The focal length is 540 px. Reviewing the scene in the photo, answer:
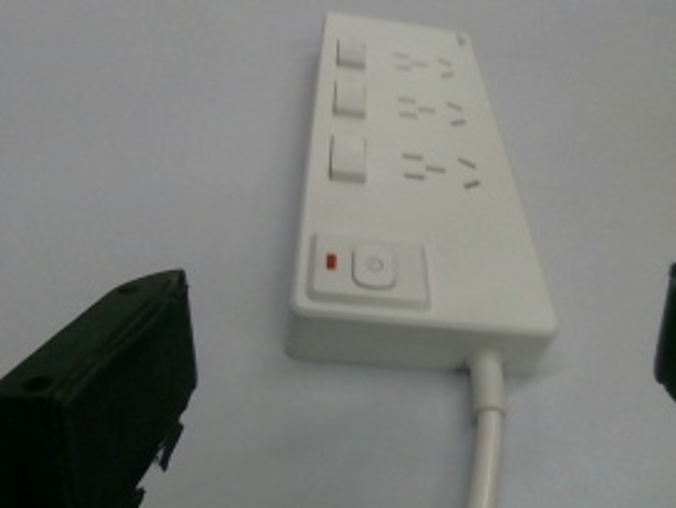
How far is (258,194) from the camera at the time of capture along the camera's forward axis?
22.7cm

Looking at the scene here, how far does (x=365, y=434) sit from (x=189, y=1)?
0.302 m

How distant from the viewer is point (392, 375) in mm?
174

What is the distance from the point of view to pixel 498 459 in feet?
0.497

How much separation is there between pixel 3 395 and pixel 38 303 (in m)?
0.130

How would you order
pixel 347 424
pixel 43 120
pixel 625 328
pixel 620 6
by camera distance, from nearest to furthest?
pixel 347 424 < pixel 625 328 < pixel 43 120 < pixel 620 6

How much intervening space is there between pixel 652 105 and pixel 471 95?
0.157 meters

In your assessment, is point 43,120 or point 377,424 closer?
point 377,424

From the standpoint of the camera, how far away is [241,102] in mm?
272

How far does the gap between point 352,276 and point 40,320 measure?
0.099 metres

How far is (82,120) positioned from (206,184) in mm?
69

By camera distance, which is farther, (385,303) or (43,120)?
(43,120)

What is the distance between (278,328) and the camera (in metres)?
0.181

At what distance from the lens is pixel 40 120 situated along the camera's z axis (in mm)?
242

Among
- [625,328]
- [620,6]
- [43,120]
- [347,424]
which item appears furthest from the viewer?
[620,6]

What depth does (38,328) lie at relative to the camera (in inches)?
6.70

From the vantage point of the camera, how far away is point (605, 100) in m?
0.330

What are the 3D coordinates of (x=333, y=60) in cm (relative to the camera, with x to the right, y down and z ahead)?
(-0.2, -9.5, 26.6)

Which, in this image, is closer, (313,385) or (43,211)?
(313,385)

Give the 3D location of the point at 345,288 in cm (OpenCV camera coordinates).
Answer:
(0.3, 1.1, 16.4)

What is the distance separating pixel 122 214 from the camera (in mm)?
208

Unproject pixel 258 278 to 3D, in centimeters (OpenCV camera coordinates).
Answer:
(-2.8, 0.9, 19.5)

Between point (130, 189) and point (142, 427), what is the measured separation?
0.160 meters
